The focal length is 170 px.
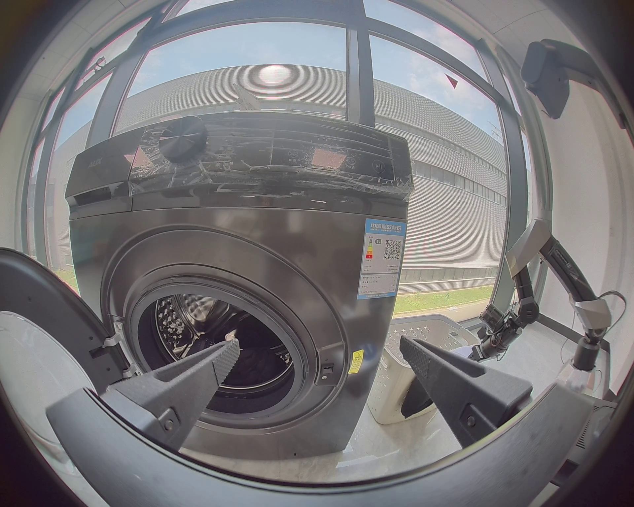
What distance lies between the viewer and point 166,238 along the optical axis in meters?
0.25

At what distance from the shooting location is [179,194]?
0.23 meters

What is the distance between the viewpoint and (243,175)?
0.25 metres

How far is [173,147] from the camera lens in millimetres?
210

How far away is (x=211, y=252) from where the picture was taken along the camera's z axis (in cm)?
27.1

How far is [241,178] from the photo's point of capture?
25.4 centimetres

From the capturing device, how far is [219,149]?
236mm
